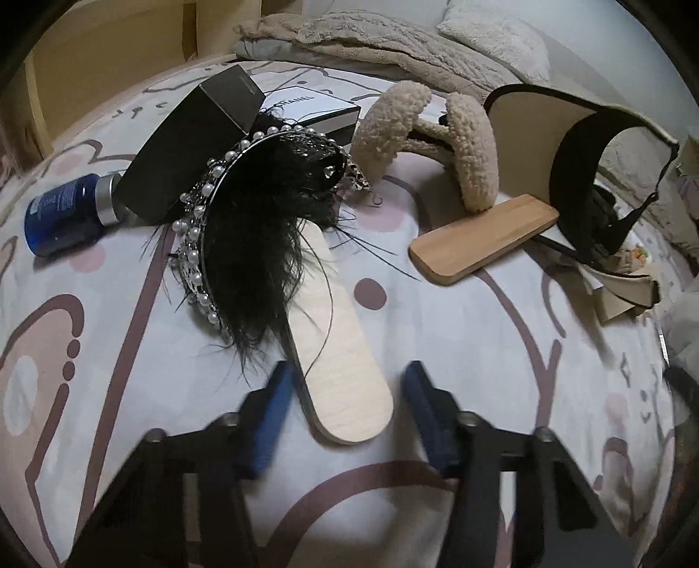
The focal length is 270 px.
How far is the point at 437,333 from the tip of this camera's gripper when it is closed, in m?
0.056

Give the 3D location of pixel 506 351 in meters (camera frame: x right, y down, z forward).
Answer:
(0.100, 0.032, 0.144)

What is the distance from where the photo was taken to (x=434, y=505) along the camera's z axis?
9.1cm

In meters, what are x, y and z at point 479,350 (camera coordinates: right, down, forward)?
(0.078, 0.030, 0.143)

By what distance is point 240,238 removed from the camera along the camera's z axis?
0.369 feet

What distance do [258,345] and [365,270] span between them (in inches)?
3.09

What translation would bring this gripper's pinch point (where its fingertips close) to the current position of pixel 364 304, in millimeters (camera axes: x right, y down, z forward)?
(10, -32, 18)

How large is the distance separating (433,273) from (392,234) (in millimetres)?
43

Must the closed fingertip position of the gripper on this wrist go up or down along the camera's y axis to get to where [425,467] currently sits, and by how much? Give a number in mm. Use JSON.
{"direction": "down", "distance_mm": 41}

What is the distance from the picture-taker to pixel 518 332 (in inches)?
6.05

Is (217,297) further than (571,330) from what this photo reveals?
No

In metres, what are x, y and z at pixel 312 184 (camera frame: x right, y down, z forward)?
(-0.021, -0.072, 0.157)

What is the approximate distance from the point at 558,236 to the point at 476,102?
13.8 centimetres

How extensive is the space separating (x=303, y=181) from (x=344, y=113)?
13.3 centimetres

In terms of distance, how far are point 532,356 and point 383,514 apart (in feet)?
0.436

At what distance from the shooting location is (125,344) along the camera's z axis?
0.103m

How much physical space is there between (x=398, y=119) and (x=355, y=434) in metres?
0.186

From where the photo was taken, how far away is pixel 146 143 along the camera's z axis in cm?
10.2

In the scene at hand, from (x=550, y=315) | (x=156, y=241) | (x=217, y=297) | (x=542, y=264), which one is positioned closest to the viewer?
(x=217, y=297)

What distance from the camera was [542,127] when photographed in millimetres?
175

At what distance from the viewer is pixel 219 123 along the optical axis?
0.345 feet

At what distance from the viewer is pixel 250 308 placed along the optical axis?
0.123 m

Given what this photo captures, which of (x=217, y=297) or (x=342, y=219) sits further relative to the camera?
(x=342, y=219)

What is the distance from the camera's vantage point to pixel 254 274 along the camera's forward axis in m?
0.120

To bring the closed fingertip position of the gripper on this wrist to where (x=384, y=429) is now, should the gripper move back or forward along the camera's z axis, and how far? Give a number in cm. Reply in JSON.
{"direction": "back", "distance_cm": 2.1}

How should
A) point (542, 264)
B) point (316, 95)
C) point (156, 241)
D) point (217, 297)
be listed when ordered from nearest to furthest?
point (217, 297)
point (156, 241)
point (542, 264)
point (316, 95)
